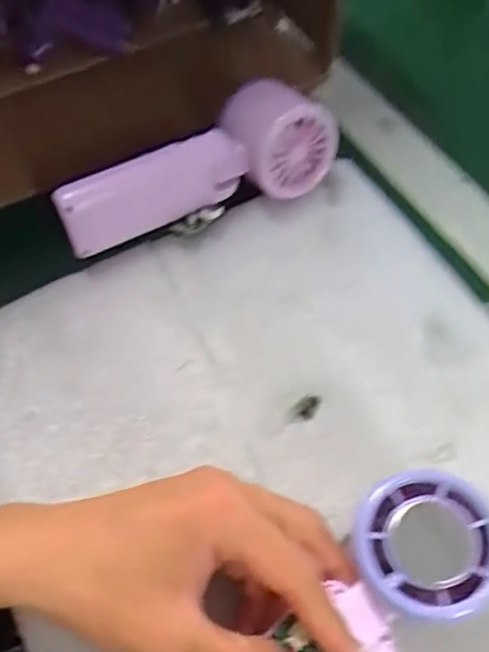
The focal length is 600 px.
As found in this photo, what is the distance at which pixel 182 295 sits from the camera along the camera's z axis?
34.1cm

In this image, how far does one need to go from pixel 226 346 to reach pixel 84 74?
26.5 cm

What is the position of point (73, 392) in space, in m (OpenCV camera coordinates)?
(-0.090, 0.035, 0.310)

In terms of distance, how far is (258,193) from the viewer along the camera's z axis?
14.98 inches

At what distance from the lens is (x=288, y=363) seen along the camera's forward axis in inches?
12.65

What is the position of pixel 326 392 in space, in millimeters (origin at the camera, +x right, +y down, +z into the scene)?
(43, 35, 313)

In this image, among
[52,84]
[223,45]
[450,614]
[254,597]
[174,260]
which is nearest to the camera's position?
[450,614]

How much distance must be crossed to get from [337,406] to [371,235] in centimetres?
10.8

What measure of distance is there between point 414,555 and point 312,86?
1.138 feet

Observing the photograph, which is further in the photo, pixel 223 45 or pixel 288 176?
pixel 223 45

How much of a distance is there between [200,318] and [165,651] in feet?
0.576

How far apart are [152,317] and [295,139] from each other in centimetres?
13.2

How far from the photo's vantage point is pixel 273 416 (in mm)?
306

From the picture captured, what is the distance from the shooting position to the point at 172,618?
20.6 centimetres

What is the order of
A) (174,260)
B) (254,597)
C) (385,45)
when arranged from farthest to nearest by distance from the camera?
(385,45), (174,260), (254,597)

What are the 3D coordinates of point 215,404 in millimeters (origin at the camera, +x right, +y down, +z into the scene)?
(-15, 41, 308)

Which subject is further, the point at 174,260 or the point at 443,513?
the point at 174,260

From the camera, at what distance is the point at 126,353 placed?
0.321 m

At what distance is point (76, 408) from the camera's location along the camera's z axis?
305 mm

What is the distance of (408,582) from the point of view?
0.218 meters

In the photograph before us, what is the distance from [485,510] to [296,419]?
0.107 meters

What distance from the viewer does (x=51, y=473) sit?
0.287 meters

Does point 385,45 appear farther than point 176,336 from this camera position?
Yes
